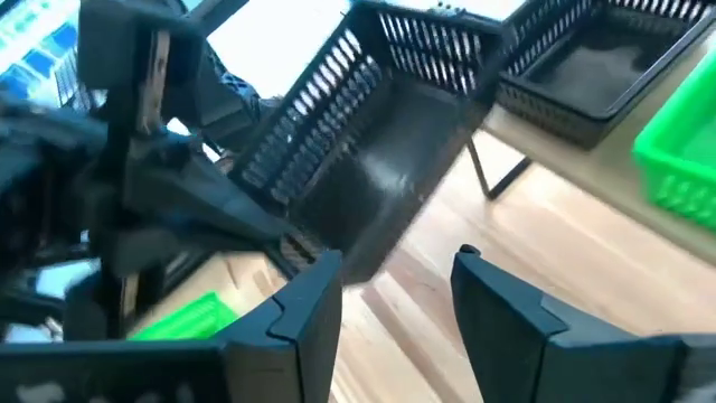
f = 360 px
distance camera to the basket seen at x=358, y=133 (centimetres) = 26.9
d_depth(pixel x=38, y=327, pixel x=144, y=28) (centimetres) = 30.9
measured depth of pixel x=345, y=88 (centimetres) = 26.4
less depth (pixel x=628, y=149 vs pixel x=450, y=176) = pixel x=628, y=149
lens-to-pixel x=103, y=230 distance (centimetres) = 17.0
